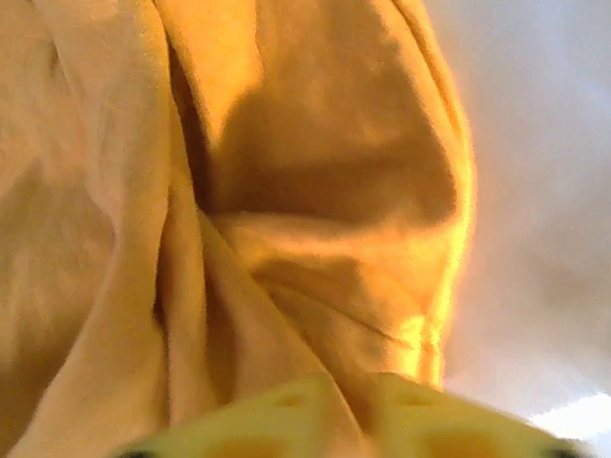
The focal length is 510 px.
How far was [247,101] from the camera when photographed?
0.390ft

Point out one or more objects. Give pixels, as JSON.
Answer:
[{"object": "shirt", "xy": [89, 149]}]

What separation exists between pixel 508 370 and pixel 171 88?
0.10 meters

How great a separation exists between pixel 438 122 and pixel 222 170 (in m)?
0.05

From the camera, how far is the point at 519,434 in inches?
2.65

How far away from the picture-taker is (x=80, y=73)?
0.12 m

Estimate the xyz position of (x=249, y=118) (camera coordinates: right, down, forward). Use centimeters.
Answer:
(-1.3, -2.6, 12.0)

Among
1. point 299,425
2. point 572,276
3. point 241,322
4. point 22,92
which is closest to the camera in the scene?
point 299,425

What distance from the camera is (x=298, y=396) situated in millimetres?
82

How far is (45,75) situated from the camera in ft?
0.48

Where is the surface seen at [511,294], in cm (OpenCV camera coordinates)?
(4.3, 1.4, 10.3)

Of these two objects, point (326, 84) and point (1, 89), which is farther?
point (1, 89)

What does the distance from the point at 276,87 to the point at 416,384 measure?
71 mm

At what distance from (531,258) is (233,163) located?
70 mm

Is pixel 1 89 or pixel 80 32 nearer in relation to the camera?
pixel 80 32

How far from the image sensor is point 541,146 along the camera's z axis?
9.3 cm

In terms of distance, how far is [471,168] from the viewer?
101 millimetres

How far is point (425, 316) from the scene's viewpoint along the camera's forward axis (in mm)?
108
